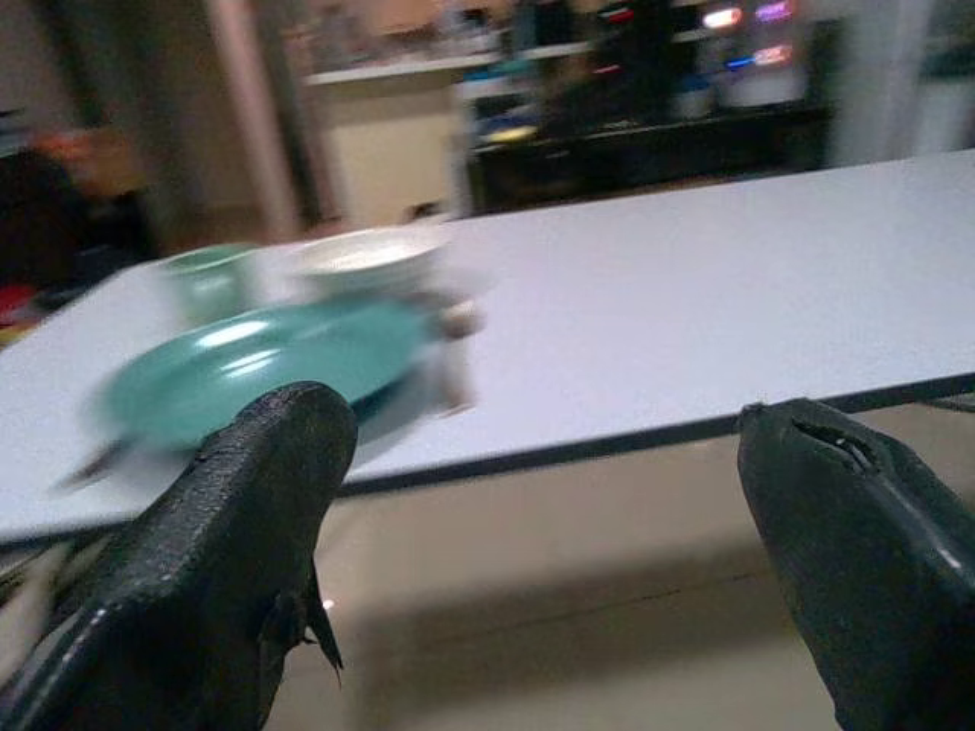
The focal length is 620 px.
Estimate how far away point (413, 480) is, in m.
0.366
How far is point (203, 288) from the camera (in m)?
0.535
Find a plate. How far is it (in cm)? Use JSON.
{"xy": [185, 389], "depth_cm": 44.7}
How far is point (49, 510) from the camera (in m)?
0.367
